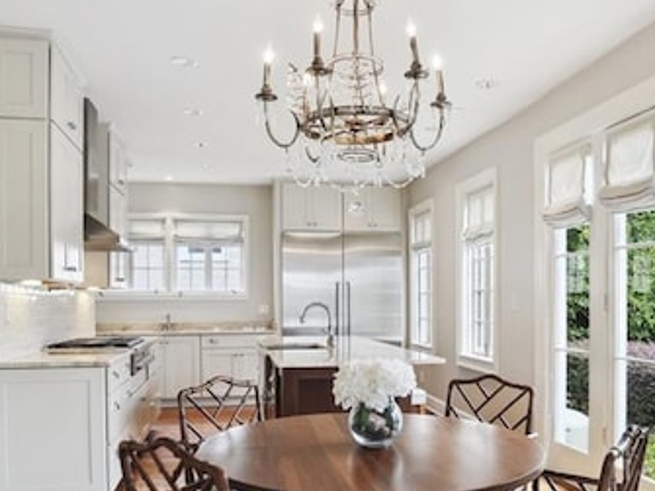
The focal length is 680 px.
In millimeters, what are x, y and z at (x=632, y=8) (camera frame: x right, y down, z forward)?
(1458, -1126, 3178)

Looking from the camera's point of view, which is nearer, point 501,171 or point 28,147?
point 28,147

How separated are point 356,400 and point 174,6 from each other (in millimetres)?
2152

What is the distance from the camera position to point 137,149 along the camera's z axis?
21.0ft

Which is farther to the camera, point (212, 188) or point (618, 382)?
point (212, 188)

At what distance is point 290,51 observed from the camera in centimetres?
390

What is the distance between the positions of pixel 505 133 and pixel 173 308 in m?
4.49

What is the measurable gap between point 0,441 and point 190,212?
15.2ft

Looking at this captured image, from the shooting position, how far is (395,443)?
2.35 meters

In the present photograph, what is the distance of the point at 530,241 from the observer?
15.5 feet

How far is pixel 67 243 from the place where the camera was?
4217 mm

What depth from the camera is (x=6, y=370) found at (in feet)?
12.1

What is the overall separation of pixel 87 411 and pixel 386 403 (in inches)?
86.1

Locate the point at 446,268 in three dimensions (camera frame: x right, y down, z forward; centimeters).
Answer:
(119, 24, 664)

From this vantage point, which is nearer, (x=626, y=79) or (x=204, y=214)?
(x=626, y=79)

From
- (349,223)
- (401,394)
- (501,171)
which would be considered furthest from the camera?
(349,223)

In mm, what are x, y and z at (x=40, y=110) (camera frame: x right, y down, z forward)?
(-1526, -714, 3831)

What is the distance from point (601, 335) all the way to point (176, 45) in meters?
2.89

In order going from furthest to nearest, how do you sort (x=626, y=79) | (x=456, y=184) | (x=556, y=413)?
(x=456, y=184) > (x=556, y=413) > (x=626, y=79)

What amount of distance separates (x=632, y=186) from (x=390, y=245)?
4.53 m

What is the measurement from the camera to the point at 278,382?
424 cm

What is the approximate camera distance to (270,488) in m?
1.82

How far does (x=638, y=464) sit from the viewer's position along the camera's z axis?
1817 millimetres
